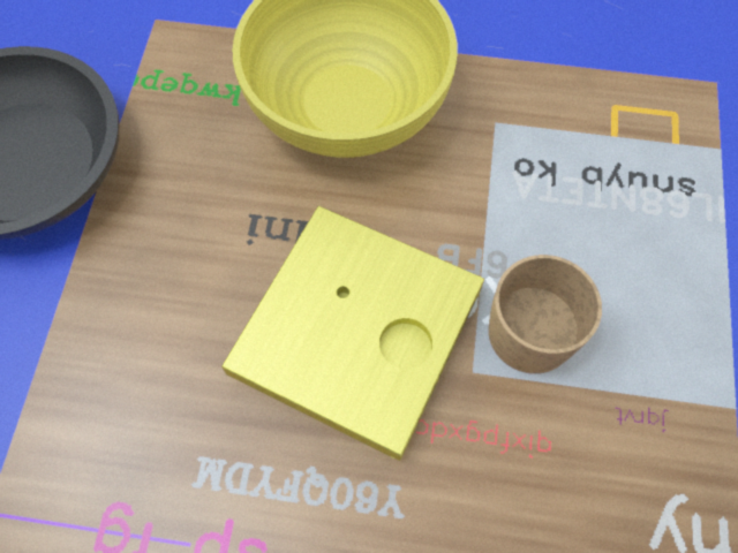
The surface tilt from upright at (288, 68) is 51°.
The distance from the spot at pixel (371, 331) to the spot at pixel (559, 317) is 0.080 m.
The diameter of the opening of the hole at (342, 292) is 0.006 m.
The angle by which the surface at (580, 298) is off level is 87°.
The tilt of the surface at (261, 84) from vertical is 36°.
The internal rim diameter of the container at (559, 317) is 0.039 m.
